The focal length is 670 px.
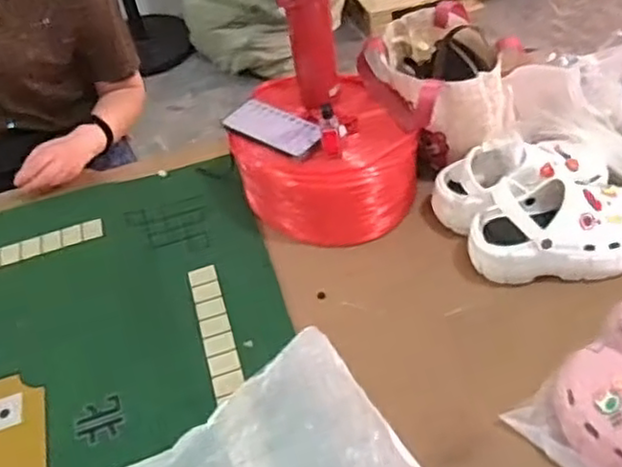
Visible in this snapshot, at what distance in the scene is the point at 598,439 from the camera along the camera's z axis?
692 mm

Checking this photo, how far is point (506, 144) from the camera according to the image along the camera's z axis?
2.929ft

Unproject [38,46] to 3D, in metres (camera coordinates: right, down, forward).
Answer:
(-0.466, -0.323, 1.183)

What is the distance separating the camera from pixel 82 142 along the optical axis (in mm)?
1147

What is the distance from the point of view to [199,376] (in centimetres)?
86.3

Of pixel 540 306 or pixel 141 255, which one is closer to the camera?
pixel 540 306

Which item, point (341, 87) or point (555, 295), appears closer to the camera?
point (555, 295)

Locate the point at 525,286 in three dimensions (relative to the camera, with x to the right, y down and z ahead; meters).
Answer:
(0.284, 0.070, 0.876)

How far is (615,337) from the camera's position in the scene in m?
0.76

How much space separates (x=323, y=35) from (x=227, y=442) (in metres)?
0.53

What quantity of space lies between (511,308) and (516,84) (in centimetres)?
38.1

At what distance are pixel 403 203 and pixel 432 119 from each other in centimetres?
13.5

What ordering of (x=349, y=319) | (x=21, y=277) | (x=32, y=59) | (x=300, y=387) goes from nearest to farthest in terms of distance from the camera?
(x=300, y=387)
(x=349, y=319)
(x=21, y=277)
(x=32, y=59)

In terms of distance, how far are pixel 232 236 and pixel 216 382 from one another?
231 mm

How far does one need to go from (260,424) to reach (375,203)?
0.36 meters

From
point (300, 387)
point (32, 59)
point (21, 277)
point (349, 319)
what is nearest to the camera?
point (300, 387)

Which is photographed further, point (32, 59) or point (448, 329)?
point (32, 59)

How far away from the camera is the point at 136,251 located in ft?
3.29

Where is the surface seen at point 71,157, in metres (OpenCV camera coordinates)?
(-0.381, -0.123, 1.106)

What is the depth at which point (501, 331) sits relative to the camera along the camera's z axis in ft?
2.74

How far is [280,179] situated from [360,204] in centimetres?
12.3

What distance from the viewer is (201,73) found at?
2327mm

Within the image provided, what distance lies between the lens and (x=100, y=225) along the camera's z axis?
3.413ft
